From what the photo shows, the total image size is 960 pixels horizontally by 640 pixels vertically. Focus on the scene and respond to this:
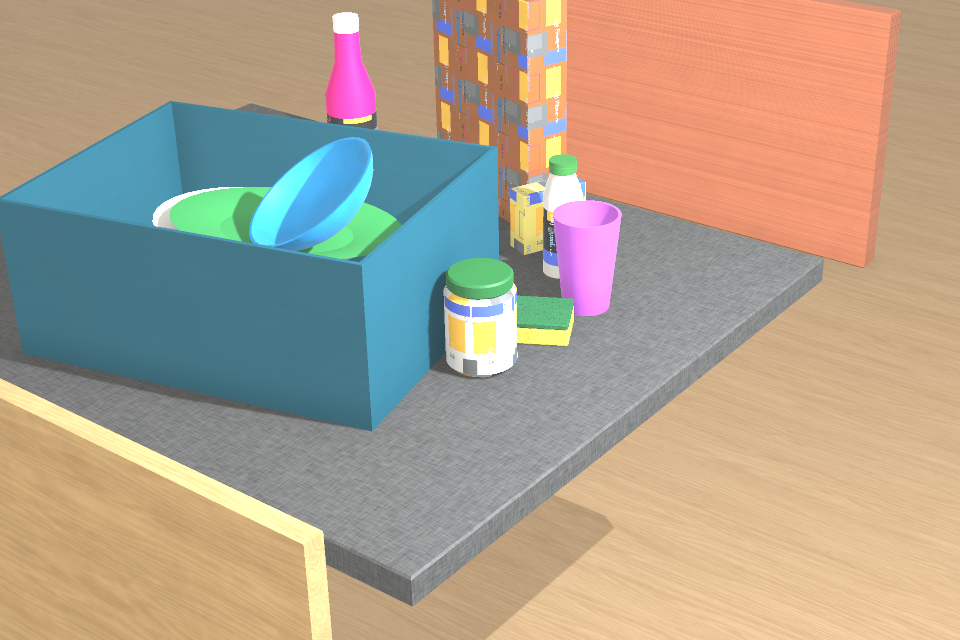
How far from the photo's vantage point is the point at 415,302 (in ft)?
4.727

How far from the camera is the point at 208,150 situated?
67.41 inches

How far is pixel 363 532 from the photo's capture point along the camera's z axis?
126.2 centimetres

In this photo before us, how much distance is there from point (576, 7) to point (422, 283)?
2212 mm

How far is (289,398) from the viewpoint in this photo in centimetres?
142.5

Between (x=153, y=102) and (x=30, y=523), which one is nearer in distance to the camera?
(x=30, y=523)

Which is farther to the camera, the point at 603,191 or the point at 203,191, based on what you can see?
the point at 603,191

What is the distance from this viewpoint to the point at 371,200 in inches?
65.01

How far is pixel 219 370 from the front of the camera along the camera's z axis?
56.92 inches

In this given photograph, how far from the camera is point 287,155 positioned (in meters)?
1.671

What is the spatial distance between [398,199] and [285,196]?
0.152 m

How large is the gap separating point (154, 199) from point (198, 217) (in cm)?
20.6

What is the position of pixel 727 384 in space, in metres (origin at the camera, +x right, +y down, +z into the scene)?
(0.472, 0.123, 2.899)

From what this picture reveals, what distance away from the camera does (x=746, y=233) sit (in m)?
3.480

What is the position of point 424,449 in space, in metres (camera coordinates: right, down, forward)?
(-0.050, 0.117, 1.372)

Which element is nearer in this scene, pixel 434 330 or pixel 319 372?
pixel 319 372

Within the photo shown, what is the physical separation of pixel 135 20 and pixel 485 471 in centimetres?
411.1
